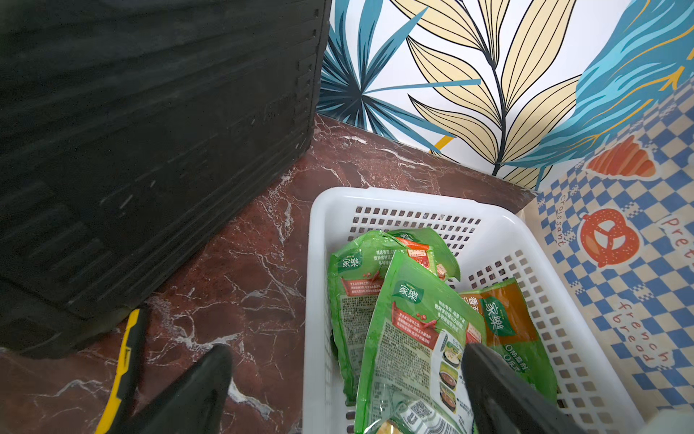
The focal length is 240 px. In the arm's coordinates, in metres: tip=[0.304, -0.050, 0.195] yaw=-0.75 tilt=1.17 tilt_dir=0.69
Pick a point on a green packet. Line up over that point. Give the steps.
Green packet: at (413, 394)
Spot straight below the gripper: (310, 382)
Offset right in the image ≈ 0.082 m
Offset up in the image ≈ -0.003 m
Image right, in the arm's axes = (cos(yaw), sin(yaw)) = (cos(-0.75), sin(-0.75)) = (0.732, -0.682)
Image up, in the arm's axes = (-sin(yaw), cos(yaw)) = (0.682, 0.732)
Move = offset right × image right + offset up × image up = 0.082 × (0.732, -0.682) + (-0.003) × (0.682, 0.732) = (0.058, -0.058) m
New position = tip + move = (0.304, -0.050) + (0.058, -0.058) = (0.362, -0.108) m
Length of the move = √(0.058² + (-0.058)²) = 0.082 m
Lined up to begin with (within 0.02 m)? 0.082 ≥ 0.02, so no
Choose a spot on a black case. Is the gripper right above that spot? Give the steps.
Black case: at (160, 98)
Spot straight below the gripper: (310, 382)
Offset right in the image ≈ -0.123 m
Offset up in the image ≈ 0.132 m
Image right, in the arm's axes = (cos(yaw), sin(yaw)) = (cos(-0.75), sin(-0.75)) = (0.732, -0.682)
Image up, in the arm's axes = (-sin(yaw), cos(yaw)) = (0.682, 0.732)
Move = offset right × image right + offset up × image up = -0.123 × (0.732, -0.682) + 0.132 × (0.682, 0.732) = (0.000, 0.181) m
New position = tip + move = (0.304, -0.050) + (0.000, 0.181) = (0.304, 0.131) m
Length of the move = √(0.000² + 0.181²) = 0.181 m
Lined up (within 0.02 m)? 0.181 ≥ 0.02, so no
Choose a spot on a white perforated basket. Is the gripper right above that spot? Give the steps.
White perforated basket: at (495, 247)
Spot straight below the gripper: (310, 382)
Offset right in the image ≈ 0.225 m
Offset up in the image ≈ 0.144 m
Image right, in the arm's axes = (cos(yaw), sin(yaw)) = (cos(-0.75), sin(-0.75)) = (0.732, -0.682)
Image up, in the arm's axes = (-sin(yaw), cos(yaw)) = (0.682, 0.732)
Move = offset right × image right + offset up × image up = 0.225 × (0.732, -0.682) + 0.144 × (0.682, 0.732) = (0.263, -0.048) m
New position = tip + move = (0.304, -0.050) + (0.263, -0.048) = (0.567, -0.098) m
Length of the move = √(0.263² + (-0.048)²) = 0.267 m
Lined up (within 0.02 m)? 0.267 ≥ 0.02, so no
